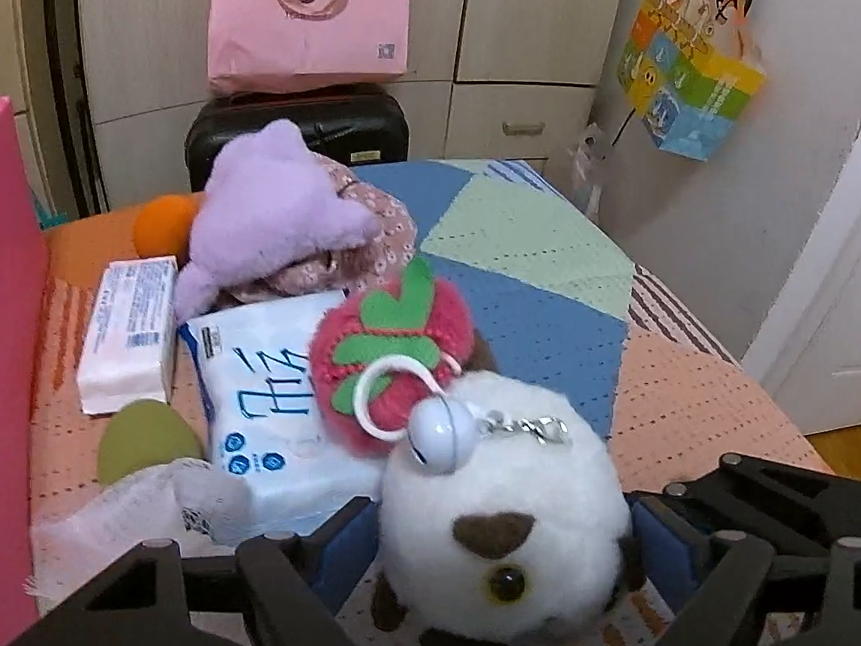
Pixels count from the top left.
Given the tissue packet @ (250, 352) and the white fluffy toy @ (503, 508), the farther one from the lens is the tissue packet.
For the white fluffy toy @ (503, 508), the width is 62 mm.
